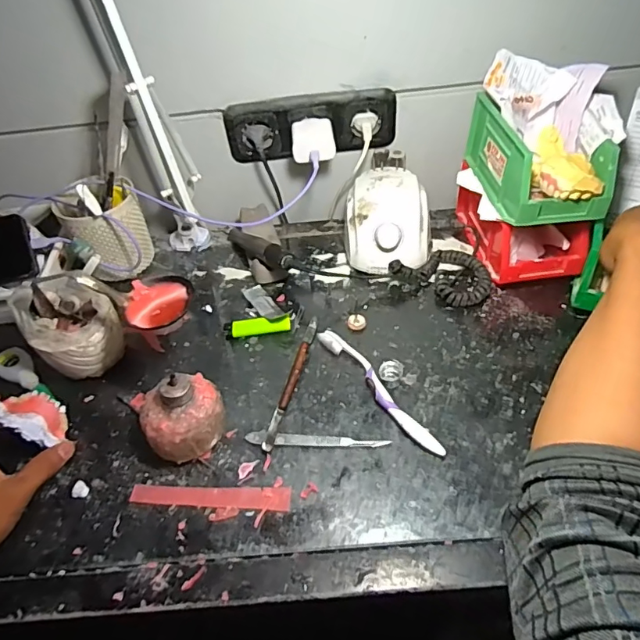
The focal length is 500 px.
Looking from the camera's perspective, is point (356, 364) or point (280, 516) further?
point (356, 364)

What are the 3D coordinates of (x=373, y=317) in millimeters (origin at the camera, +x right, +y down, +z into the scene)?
(63, -3, 591)

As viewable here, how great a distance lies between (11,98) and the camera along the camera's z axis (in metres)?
0.951

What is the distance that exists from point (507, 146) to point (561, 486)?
354 millimetres

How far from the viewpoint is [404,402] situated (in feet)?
1.672

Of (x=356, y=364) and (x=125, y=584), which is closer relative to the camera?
(x=125, y=584)

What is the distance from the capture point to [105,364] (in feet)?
1.804

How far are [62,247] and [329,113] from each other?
1.256ft

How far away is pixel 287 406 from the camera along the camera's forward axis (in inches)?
20.18

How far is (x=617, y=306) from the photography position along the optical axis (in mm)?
419

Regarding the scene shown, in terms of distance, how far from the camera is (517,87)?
579 mm

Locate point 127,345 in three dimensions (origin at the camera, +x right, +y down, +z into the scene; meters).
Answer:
(-0.223, 0.029, 0.583)

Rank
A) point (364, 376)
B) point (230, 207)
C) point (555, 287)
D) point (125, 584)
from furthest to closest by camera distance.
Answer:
point (230, 207)
point (555, 287)
point (364, 376)
point (125, 584)

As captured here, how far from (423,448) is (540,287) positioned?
268 millimetres

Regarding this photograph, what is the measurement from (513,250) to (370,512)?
0.332 meters

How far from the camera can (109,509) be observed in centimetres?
45.7

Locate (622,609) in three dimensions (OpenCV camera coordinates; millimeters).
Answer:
(172, 164, 290)

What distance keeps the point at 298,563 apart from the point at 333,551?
0.030 m

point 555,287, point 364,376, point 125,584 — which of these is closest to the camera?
point 125,584

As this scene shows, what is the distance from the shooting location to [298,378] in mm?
535

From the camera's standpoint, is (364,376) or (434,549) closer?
(434,549)

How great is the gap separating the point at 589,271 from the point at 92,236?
56.7 centimetres

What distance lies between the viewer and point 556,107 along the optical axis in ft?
1.837
